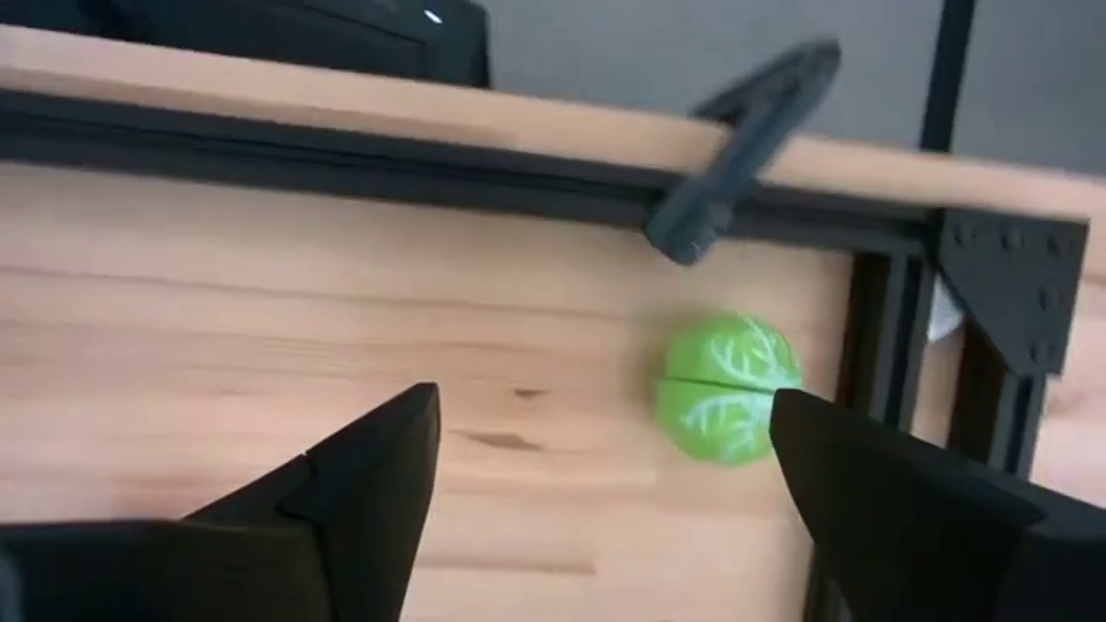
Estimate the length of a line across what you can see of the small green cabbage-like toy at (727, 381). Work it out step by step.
True size ≈ 5.1 cm
Edge pixels: (693, 456), (756, 320)
Apparent size = sqrt((756 - 693)^2 + (456 - 320)^2) = 150 px
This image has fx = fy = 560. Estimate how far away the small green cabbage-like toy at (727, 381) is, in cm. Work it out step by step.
Distance from the camera = focal length * true size / apparent size = 560 * 5.1 / 150 = 19.0 cm
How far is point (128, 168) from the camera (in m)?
0.179
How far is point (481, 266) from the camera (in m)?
0.210
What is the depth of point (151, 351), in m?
0.197
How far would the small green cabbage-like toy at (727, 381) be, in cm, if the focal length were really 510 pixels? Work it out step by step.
Distance from the camera = focal length * true size / apparent size = 510 * 5.1 / 150 = 17.3 cm
